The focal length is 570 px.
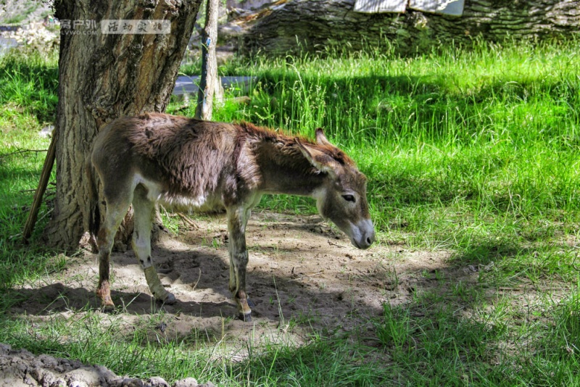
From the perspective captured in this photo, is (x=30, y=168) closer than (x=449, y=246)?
No

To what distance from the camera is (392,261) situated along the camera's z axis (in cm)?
542

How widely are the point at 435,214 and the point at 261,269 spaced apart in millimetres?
2095

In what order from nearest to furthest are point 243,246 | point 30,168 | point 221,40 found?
point 243,246 < point 30,168 < point 221,40

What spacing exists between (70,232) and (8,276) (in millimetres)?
732

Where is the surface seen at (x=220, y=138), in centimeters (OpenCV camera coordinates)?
(-56, -44, 458)

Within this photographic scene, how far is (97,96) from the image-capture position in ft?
16.2

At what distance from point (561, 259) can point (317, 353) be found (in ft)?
8.50

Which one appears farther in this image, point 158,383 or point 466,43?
point 466,43

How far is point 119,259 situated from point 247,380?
2.31 m

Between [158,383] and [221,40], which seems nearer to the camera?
[158,383]

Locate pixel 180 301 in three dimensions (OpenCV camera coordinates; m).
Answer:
(-0.91, 0.90, 4.73)

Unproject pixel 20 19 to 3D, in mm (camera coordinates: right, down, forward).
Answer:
(-7941, -5141, 16734)

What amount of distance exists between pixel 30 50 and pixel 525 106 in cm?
1011

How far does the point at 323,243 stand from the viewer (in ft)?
19.4

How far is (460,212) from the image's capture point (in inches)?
243

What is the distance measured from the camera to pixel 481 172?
6543mm

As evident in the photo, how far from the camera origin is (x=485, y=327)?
13.5 feet

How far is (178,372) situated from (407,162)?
14.5 feet

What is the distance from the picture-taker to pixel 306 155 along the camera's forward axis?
14.5 feet

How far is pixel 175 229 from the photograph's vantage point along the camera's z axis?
6016mm

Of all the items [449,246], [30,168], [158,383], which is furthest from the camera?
[30,168]

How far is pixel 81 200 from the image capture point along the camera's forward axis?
533 centimetres
